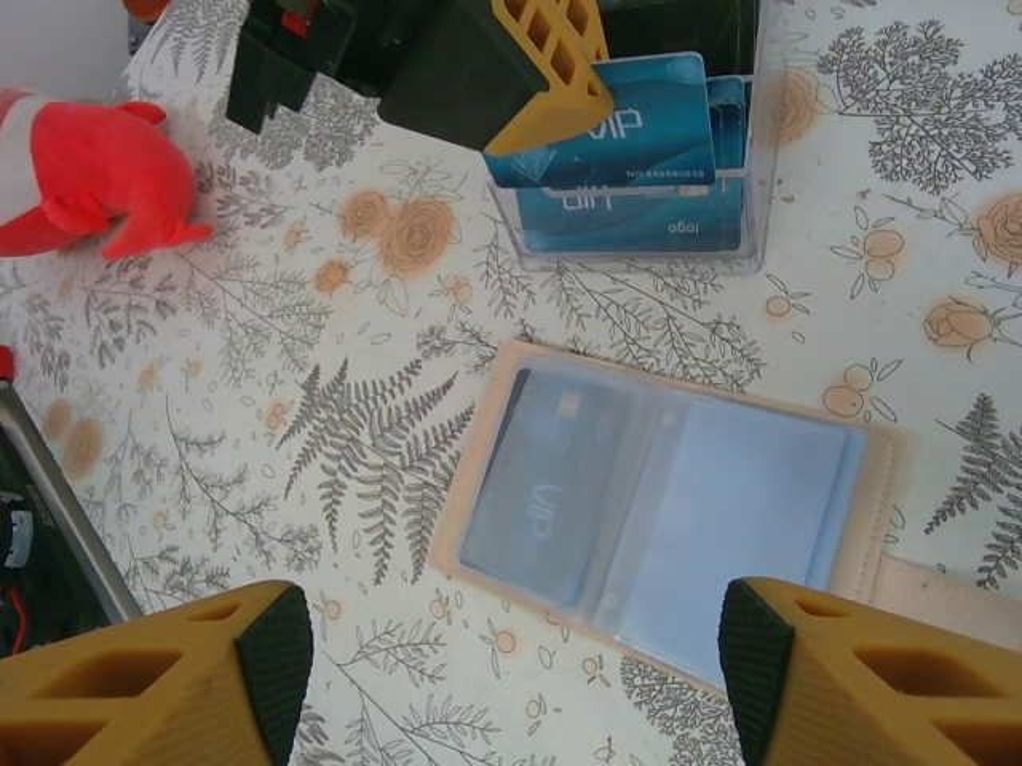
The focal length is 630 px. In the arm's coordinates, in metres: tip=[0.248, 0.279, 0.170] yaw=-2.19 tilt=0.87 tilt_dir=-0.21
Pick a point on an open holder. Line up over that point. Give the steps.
Open holder: at (671, 495)
Spot straight below the gripper: (696, 597)
Offset right in the image ~ -0.006 m
Offset up in the image ~ 0.036 m
Image right, in the arm's axes = (cos(yaw), sin(yaw)) = (cos(-2.19), sin(-2.19)) = (-0.580, -0.814)
Image up, in the arm's axes = (-sin(yaw), cos(yaw)) = (0.814, -0.580)
Move = offset right * image right + offset up * image up = -0.006 * (-0.580, -0.814) + 0.036 * (0.814, -0.580) = (0.033, -0.016) m
Goal = tip + move = (0.248, 0.279) + (0.033, -0.016) = (0.281, 0.263) m
Length of the move = sqrt(0.033**2 + (-0.016)**2) = 0.037 m
Lined up before moving (within 0.02 m)? 0.037 >= 0.02, so no
